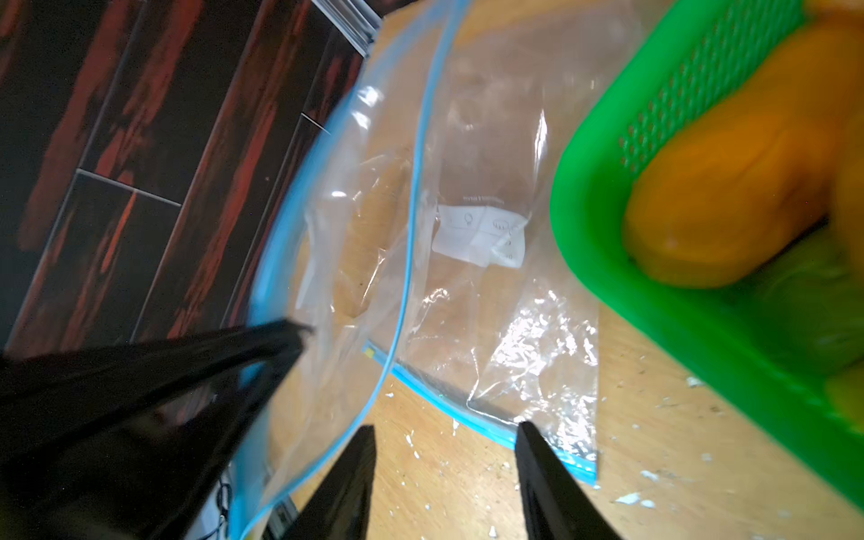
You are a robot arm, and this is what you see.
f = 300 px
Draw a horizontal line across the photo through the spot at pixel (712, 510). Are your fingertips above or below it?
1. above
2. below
1. above

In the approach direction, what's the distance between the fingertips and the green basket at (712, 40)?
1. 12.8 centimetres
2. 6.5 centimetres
1. 12.8 centimetres

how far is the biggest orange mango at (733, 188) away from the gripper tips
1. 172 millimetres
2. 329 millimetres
1. 172 millimetres

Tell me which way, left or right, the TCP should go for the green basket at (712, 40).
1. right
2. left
1. right

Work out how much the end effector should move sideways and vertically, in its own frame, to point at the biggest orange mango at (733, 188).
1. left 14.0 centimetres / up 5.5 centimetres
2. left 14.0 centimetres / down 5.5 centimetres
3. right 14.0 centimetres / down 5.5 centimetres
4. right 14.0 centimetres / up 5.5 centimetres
4. right 14.0 centimetres / up 5.5 centimetres

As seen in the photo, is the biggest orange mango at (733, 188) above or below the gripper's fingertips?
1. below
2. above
2. above

